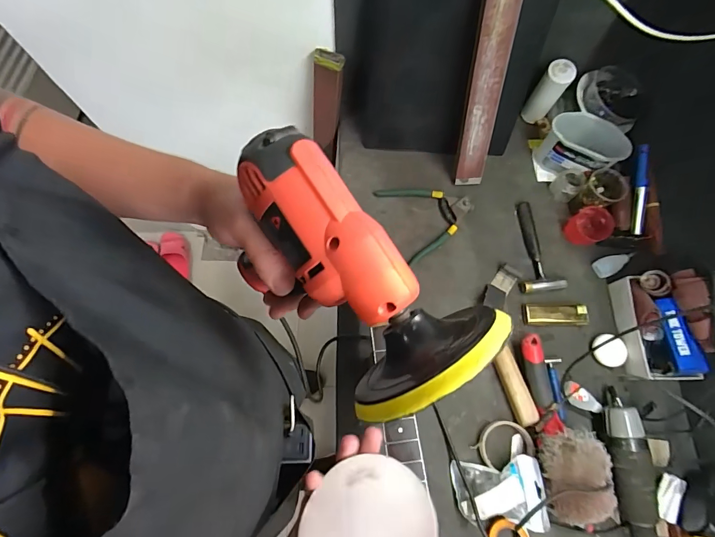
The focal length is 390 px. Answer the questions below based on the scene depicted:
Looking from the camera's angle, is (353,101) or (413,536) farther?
(353,101)

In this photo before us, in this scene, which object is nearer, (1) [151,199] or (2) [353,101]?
(1) [151,199]

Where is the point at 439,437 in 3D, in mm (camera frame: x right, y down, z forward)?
(135, 280, 641)

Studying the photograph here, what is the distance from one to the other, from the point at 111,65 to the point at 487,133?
0.76 m

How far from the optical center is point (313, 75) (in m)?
0.75

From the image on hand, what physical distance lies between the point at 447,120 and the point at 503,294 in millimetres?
344

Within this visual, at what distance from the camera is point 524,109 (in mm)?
779

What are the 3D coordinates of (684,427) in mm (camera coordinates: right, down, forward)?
(520, 254, 615)

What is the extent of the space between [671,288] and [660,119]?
0.32m

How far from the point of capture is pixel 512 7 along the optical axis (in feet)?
1.75

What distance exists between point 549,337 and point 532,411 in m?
0.14

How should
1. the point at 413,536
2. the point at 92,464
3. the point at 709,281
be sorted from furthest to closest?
the point at 709,281 → the point at 413,536 → the point at 92,464

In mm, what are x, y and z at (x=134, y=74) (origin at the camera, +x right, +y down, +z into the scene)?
(-465, -403, 805)

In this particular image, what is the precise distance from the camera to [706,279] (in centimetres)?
57.4

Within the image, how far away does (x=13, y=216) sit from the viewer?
0.18 metres

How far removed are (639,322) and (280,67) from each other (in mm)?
797

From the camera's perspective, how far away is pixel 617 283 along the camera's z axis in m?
0.69

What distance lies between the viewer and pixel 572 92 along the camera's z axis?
0.76m

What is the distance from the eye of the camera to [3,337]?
163mm

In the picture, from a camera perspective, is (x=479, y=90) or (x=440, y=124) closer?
(x=479, y=90)

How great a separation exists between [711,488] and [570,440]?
221 mm

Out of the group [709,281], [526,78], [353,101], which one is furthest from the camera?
[353,101]

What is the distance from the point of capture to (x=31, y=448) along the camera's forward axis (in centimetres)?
16.7
